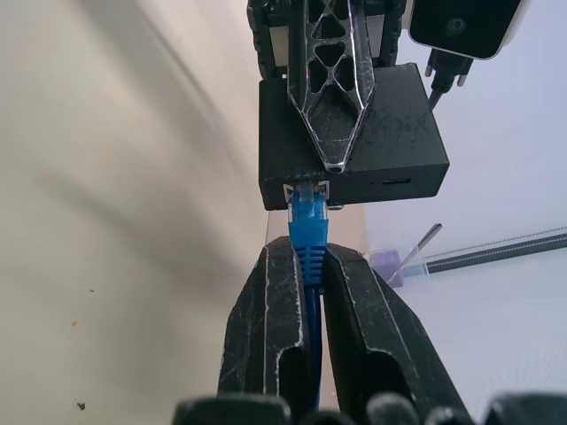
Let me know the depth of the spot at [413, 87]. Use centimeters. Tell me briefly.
The distance between the lens and the spot at [413, 87] is 11.4 centimeters.
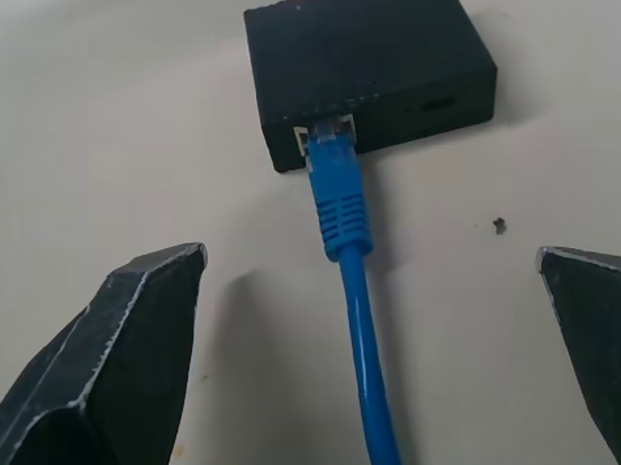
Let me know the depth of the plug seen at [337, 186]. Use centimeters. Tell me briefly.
The distance between the lens and the plug seen at [337, 186] is 11.2 centimeters.
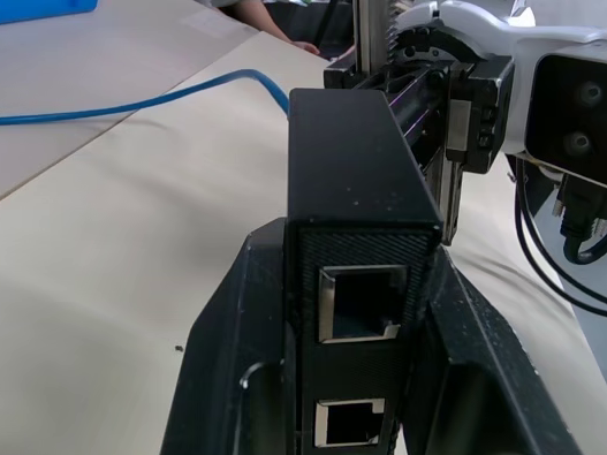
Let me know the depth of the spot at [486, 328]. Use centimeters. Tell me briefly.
The distance between the lens and the spot at [486, 328] is 6.6 centimeters.
